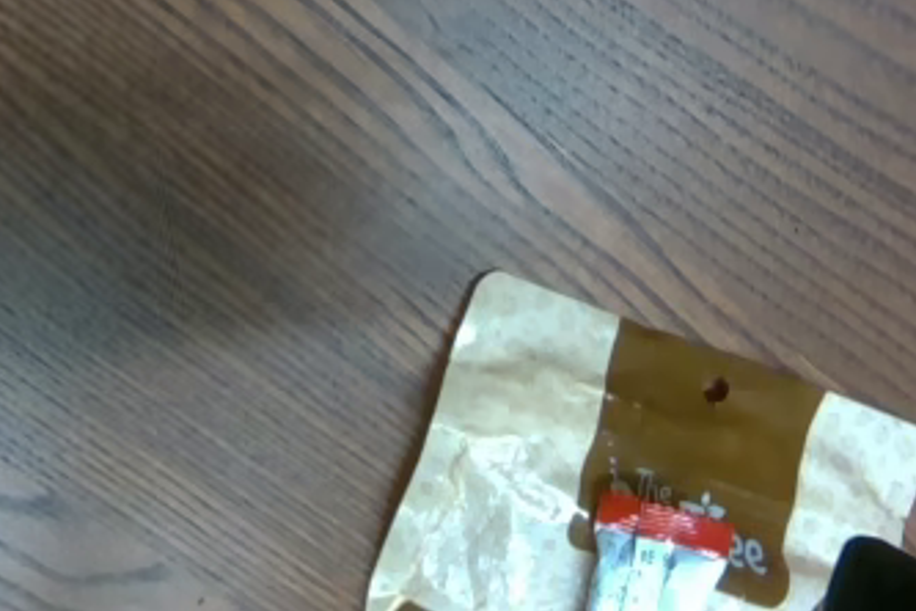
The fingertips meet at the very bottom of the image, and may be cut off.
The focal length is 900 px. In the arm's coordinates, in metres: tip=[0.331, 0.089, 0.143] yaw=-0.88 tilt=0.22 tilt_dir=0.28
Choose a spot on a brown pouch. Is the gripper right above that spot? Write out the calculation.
Brown pouch: at (587, 403)
Spot straight below the gripper: (282, 258)
Offset right in the image ≈ 0.085 m
Offset up in the image ≈ -0.040 m
Image right, in the arm's axes = (cos(yaw), sin(yaw)) = (cos(-0.88), sin(-0.88)) = (0.637, -0.771)
Image up, in the arm's axes = (-sin(yaw), cos(yaw)) = (0.771, 0.637)
Move = offset right × image right + offset up × image up = 0.085 × (0.637, -0.771) + (-0.040) × (0.771, 0.637) = (0.023, -0.091) m
Goal = tip + move = (0.331, 0.089) + (0.023, -0.091) = (0.354, -0.002) m
Distance to move = √(0.023² + (-0.091)²) = 0.094 m
Lined up (within 0.02 m)? 0.094 ≥ 0.02, so no
